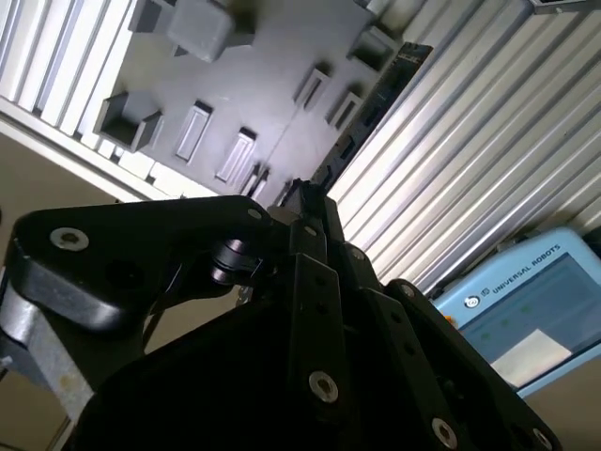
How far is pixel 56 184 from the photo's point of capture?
1.291 feet

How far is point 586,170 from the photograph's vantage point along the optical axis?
0.38 meters

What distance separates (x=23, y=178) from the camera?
0.39 metres

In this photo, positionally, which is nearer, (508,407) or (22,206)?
(508,407)

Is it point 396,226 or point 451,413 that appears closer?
point 451,413

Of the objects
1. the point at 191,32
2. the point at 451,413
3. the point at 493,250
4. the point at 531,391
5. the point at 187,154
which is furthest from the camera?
the point at 531,391

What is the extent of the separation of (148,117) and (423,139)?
0.26 metres

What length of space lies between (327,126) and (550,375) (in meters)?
0.43

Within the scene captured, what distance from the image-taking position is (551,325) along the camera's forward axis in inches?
17.03

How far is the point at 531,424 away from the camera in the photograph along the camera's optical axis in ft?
0.26

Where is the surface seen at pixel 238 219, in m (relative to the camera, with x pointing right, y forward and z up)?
(-0.017, 0.104, 0.002)

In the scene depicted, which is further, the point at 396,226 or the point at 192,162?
the point at 396,226

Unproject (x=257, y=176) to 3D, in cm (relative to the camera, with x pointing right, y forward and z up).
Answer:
(-4.1, 36.4, 4.8)

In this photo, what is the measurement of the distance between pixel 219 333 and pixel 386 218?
1.157 ft

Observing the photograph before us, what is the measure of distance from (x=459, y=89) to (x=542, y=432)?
33.1 centimetres

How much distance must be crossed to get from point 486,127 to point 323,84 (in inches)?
6.56

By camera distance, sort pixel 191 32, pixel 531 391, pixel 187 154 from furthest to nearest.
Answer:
pixel 531 391, pixel 187 154, pixel 191 32

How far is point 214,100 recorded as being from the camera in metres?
0.34

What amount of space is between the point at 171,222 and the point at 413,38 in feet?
1.03

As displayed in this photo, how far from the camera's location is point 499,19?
1.038 ft

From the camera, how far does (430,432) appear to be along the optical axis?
0.06 metres

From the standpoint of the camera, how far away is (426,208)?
40.1cm

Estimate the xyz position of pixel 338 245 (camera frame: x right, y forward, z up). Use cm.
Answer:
(1.3, 12.5, -0.7)
